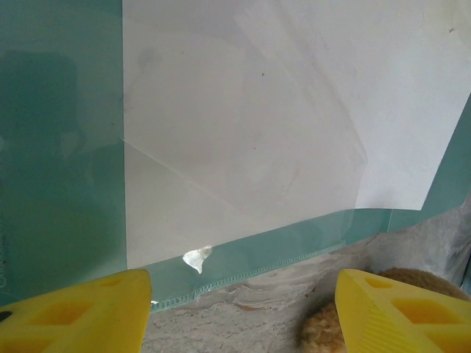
Which would a vertical shutter slit moving right-to-left across the frame expose last, the files at (294, 110) or the folder at (59, 147)? Answer: the folder
Splitting the picture with one vertical line so the files at (294, 110) and the folder at (59, 147) land on different sides, which side gets the files at (294, 110): left or right? Answer: right
